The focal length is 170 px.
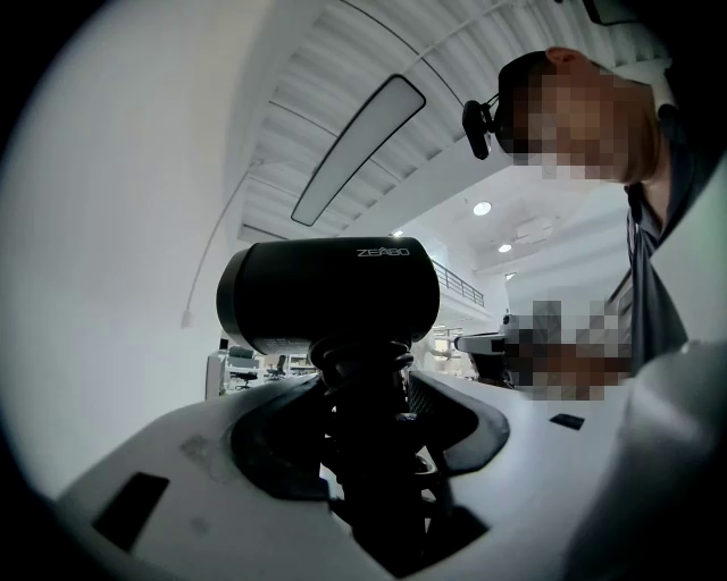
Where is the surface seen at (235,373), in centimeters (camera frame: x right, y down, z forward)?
(-350.1, 226.5, 366.7)

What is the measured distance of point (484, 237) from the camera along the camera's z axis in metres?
5.59

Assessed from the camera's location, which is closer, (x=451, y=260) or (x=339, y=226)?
(x=339, y=226)

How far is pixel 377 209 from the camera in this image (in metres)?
1.50

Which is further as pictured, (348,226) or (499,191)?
(499,191)

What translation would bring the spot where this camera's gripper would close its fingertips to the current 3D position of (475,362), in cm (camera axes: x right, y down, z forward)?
(21.8, 9.9, 19.7)

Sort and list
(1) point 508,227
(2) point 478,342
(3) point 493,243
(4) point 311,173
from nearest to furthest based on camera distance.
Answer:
1. (2) point 478,342
2. (4) point 311,173
3. (1) point 508,227
4. (3) point 493,243

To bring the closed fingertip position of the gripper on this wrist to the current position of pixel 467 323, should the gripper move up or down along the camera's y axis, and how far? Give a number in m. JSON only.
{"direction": "down", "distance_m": 1.334}

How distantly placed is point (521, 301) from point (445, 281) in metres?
3.41

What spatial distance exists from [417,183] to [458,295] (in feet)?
14.32

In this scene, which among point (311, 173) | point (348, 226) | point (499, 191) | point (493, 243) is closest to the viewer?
point (311, 173)

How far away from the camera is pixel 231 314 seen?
3.81 inches

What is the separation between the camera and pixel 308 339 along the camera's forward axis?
103 mm

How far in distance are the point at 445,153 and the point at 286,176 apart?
4.052 ft

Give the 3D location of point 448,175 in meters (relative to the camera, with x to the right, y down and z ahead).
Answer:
(0.569, -0.802, 1.008)

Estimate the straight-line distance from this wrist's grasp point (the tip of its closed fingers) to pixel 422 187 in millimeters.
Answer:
1406

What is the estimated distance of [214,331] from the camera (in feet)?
5.03

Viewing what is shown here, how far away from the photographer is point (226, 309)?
3.84 inches

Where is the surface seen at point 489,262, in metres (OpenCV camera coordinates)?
(5.240, -1.154, 6.432)

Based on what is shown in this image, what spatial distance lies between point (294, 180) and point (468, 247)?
6835mm

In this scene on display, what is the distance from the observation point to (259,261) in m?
0.10

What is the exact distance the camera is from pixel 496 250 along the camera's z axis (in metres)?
6.15

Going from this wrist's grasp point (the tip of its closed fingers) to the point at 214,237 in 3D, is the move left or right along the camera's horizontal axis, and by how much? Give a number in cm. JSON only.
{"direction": "left", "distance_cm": 100.2}

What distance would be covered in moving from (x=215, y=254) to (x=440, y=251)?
19.395ft

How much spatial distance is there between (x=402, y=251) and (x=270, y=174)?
162.3 centimetres

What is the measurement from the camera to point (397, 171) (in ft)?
3.87
